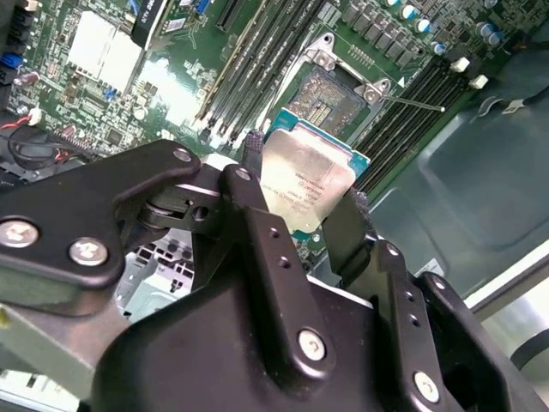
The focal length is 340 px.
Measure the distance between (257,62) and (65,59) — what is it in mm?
147

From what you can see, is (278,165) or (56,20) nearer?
(278,165)

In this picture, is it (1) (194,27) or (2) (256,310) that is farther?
(1) (194,27)

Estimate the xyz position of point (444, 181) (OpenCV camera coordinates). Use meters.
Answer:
(0.126, -0.017, 0.248)

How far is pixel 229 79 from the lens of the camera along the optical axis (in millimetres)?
259

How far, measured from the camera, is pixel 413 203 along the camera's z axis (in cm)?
26.6

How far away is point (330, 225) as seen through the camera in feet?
0.501

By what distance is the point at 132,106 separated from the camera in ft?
0.900

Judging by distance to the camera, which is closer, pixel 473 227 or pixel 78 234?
pixel 78 234

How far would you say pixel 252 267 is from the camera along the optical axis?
0.076 m

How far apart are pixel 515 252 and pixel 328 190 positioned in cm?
9.8

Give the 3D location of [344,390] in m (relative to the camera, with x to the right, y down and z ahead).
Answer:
(0.014, 0.036, 0.065)

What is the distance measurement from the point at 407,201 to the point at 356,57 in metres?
0.118

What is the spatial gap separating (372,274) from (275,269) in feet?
0.153

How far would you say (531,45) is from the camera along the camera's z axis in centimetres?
23.6

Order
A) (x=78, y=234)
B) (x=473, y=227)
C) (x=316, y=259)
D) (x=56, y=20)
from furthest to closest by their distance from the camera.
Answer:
(x=316, y=259) → (x=56, y=20) → (x=473, y=227) → (x=78, y=234)

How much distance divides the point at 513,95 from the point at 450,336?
0.680 feet

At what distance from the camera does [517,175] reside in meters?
0.195

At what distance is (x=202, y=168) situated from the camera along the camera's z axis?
113 millimetres

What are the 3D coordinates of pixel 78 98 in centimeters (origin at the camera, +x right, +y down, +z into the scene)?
(-15.7, -8.6, 27.2)

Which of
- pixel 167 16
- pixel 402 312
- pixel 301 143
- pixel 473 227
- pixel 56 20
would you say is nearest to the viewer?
pixel 402 312

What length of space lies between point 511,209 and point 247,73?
195mm

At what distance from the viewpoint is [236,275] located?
79mm
